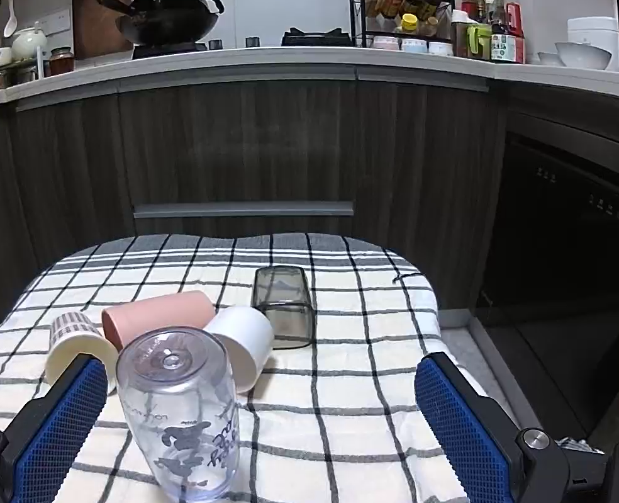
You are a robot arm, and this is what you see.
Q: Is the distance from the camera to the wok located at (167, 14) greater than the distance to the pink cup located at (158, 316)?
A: yes
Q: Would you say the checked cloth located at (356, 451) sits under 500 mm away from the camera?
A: yes
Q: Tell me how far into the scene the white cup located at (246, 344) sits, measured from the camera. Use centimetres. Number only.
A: 32.1
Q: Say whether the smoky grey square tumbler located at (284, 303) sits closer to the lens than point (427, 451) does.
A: no
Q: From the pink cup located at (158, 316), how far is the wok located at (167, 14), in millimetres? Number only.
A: 969
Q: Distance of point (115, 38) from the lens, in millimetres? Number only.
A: 1225
